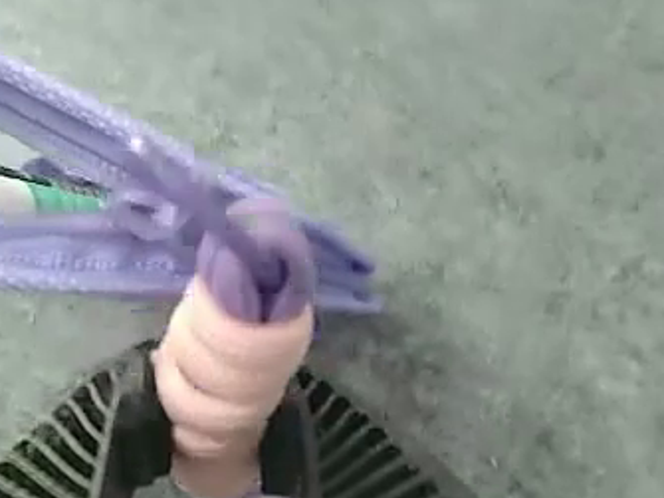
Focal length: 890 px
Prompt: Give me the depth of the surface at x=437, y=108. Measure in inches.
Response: 15.2 inches

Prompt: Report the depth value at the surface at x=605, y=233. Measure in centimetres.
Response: 33.1 centimetres

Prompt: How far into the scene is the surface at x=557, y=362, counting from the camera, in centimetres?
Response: 29.6 centimetres

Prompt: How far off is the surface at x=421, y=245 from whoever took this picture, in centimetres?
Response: 33.4 centimetres

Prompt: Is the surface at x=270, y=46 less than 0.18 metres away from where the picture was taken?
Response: no

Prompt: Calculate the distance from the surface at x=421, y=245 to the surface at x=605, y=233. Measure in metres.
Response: 0.066 metres

